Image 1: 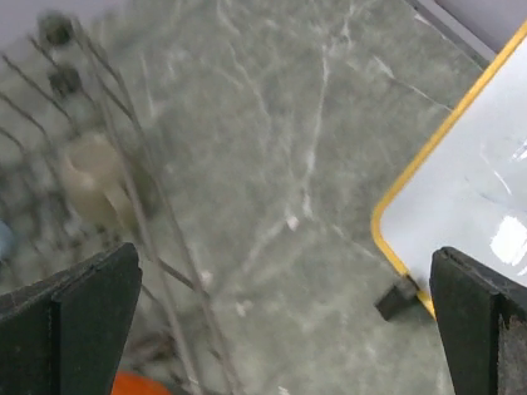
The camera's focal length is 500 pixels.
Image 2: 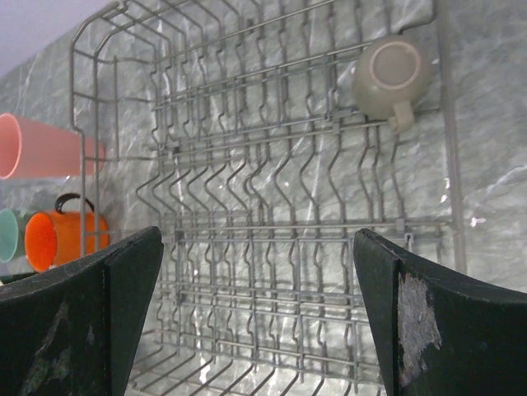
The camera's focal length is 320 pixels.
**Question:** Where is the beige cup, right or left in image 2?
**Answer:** right

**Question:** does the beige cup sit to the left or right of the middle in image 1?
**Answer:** left

